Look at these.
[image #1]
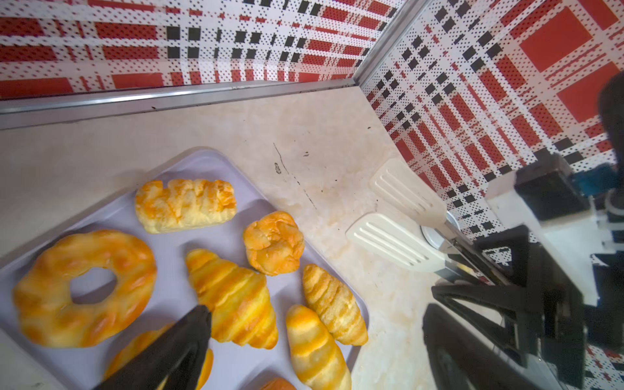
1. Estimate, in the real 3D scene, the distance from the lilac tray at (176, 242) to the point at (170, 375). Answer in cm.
24.5
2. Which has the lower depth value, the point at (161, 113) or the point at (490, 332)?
point at (490, 332)
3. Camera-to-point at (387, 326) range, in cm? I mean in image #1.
39.2
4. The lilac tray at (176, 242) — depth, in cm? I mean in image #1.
28.4
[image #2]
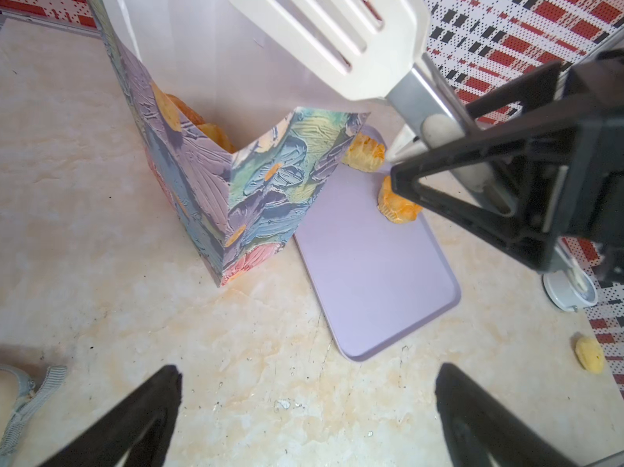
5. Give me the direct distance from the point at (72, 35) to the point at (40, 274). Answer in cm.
38.3
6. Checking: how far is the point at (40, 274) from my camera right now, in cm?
30.3
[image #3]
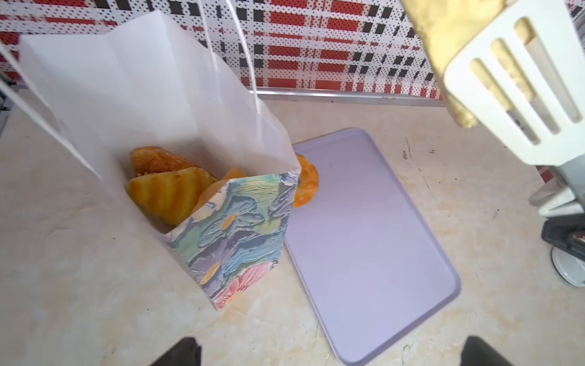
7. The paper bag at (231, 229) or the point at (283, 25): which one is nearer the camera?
paper bag at (231, 229)
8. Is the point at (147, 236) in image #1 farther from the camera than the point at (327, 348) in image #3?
nope
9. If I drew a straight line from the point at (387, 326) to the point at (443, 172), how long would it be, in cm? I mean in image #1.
42.5
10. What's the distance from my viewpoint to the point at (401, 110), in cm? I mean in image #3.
66.0
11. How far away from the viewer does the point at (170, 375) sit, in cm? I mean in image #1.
7.7
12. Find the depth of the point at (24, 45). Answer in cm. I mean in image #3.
24.2
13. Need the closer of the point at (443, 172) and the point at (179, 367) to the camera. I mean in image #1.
point at (179, 367)
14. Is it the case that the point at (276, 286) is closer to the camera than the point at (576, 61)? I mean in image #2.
yep
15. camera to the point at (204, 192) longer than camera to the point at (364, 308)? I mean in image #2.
nope
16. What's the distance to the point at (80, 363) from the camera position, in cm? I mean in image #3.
36.9
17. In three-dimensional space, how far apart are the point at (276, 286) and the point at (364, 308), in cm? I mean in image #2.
14.5
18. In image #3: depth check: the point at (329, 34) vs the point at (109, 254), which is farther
point at (329, 34)
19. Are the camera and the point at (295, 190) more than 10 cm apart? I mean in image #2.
yep
